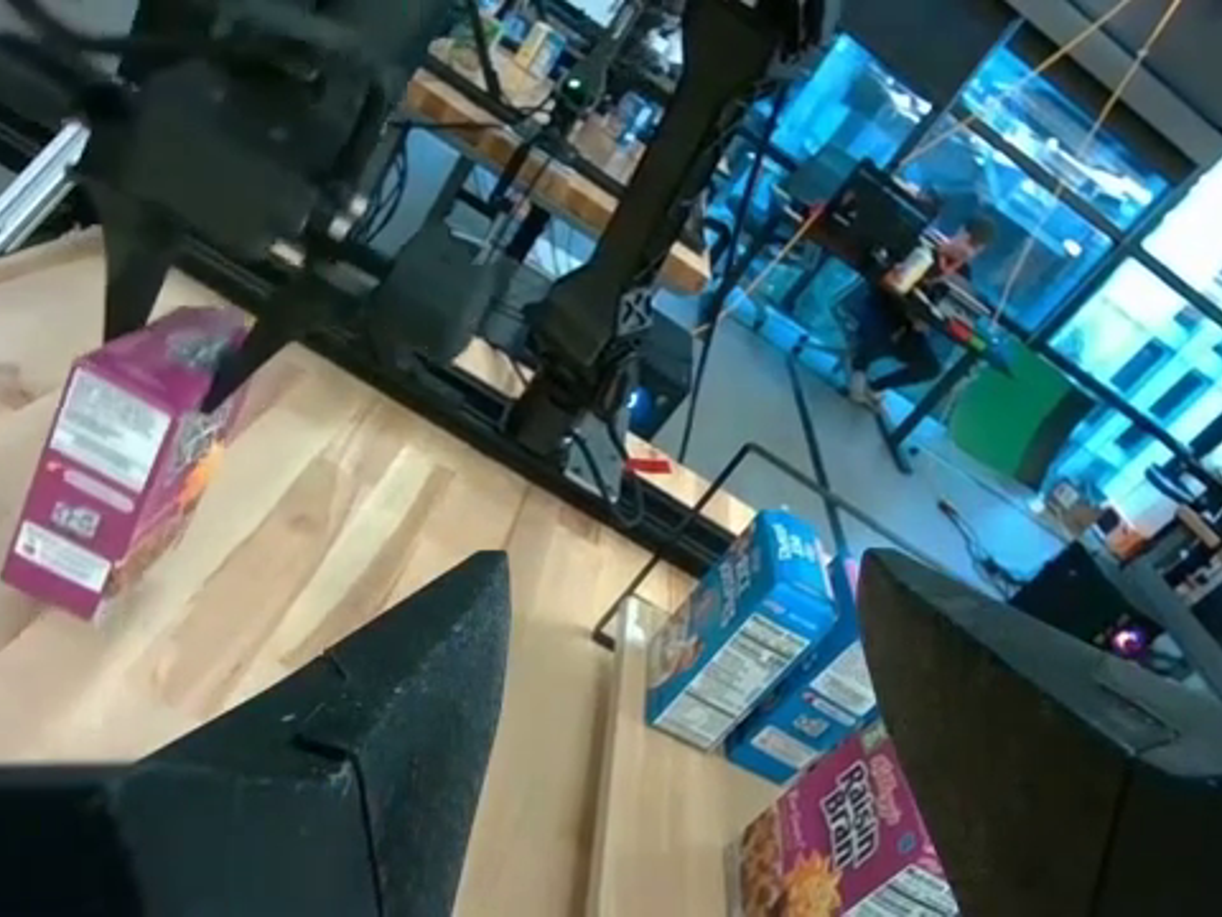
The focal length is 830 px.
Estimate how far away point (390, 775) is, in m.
0.065
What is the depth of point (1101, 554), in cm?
333.0
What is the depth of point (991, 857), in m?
0.076
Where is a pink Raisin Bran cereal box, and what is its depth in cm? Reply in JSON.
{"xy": [131, 449], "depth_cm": 31.2}
